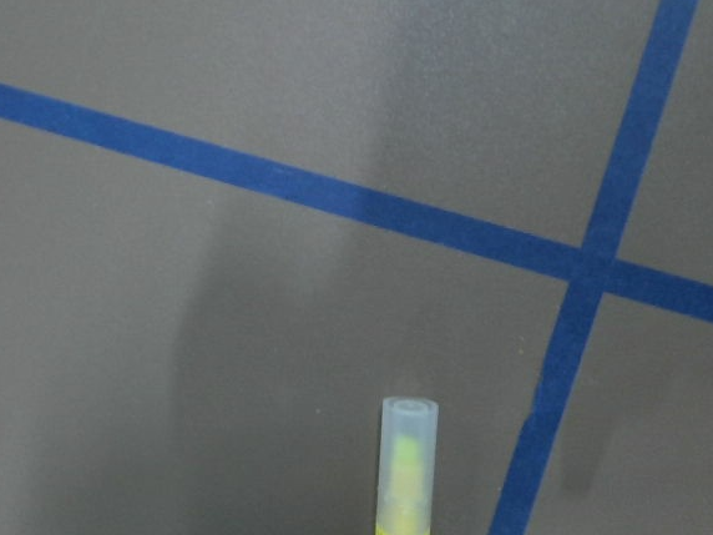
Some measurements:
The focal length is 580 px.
- What distance is point [190, 392] from the camera at?
- 7.0 inches
- Estimate depth: point [241, 392].
- 6.9 inches
- Can you measure point [526, 137] to point [160, 192]?
- 4.3 inches
- Estimate the camera's range to point [461, 1].
- 6.4 inches
- Estimate the camera's range to point [504, 278].
- 6.6 inches
- Compute the depth of point [526, 137] in camera coordinates.
- 6.5 inches
- Looking at this photo, what's the depth of point [436, 170]?
- 6.6 inches
- From this vantage point, how far off is point [160, 192]?
- 6.7 inches
